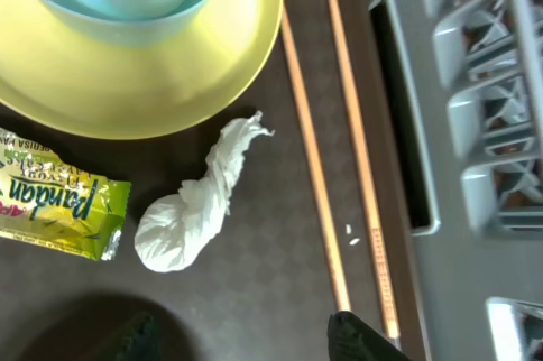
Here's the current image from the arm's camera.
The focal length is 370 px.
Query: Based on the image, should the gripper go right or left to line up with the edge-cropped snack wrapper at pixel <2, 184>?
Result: left
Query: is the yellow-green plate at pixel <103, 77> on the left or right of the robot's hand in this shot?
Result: left
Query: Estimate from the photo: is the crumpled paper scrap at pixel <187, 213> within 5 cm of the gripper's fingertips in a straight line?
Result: no
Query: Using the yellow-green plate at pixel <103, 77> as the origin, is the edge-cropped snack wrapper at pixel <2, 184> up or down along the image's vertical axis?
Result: down
